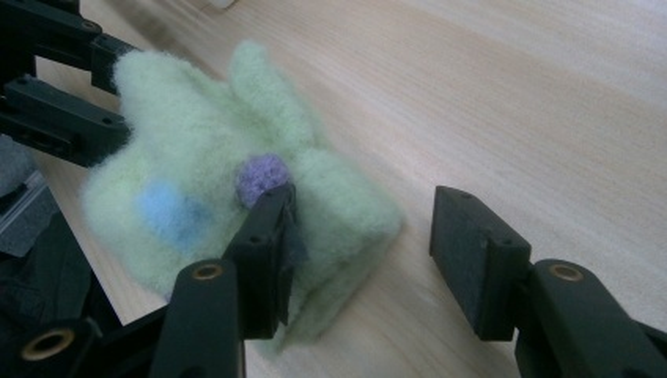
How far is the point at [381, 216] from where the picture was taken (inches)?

That's 3.8 inches.

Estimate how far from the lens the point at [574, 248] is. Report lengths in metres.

That's 0.102 metres.

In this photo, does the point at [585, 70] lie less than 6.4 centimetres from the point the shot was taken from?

No.

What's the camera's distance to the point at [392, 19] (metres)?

The point at [392, 19] sits about 0.157 metres away.

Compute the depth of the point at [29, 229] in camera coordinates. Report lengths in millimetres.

About 1083 millimetres from the camera.

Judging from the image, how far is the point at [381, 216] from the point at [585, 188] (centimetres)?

Roughly 6.8 centimetres in a straight line.

